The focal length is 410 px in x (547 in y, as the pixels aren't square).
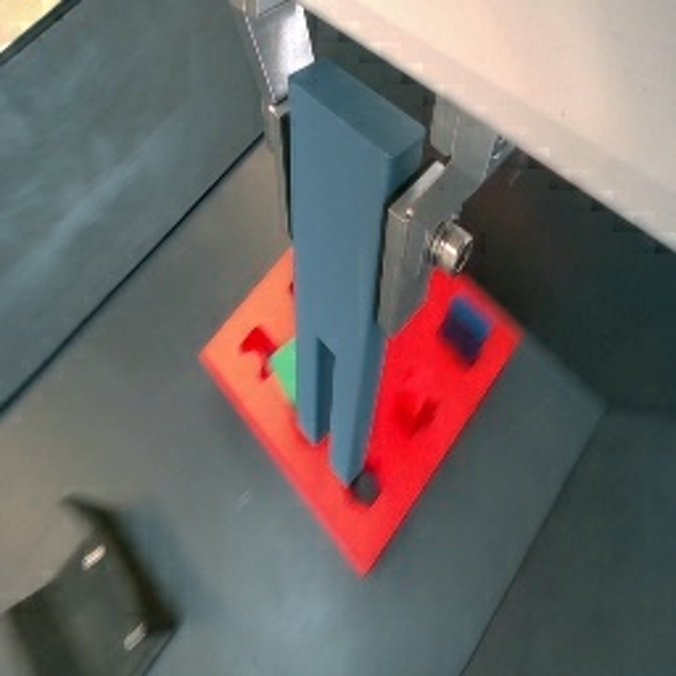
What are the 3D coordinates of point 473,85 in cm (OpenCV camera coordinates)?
(2.6, -3.5, 7.5)

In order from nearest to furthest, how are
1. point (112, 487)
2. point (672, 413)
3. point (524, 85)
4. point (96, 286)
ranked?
point (524, 85) < point (672, 413) < point (112, 487) < point (96, 286)

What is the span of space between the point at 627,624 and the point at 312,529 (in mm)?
264

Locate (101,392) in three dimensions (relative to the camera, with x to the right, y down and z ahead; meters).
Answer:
(-0.265, 0.047, 0.475)

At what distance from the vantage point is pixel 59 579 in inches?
16.05

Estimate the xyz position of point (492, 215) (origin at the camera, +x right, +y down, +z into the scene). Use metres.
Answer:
(0.169, -0.096, 0.427)

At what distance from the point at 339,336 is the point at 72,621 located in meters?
0.405

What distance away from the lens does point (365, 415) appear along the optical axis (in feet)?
0.591

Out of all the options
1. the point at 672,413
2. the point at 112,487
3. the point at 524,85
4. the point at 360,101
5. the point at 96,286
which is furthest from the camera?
the point at 96,286

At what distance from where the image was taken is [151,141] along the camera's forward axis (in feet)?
1.682

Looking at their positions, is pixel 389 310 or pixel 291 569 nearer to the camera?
pixel 389 310

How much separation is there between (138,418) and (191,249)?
6.73 inches

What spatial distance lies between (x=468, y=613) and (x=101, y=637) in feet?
1.140

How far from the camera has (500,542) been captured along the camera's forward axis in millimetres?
397

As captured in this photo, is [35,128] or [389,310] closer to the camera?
[389,310]

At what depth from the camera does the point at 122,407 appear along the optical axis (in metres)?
0.467

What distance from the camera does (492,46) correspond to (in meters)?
0.070

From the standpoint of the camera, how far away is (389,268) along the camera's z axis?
0.387 ft

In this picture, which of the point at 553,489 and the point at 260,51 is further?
the point at 553,489

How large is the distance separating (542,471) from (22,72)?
25.22 inches

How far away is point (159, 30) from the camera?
0.504 m

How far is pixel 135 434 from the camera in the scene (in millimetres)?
457

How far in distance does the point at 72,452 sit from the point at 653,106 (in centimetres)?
53.1
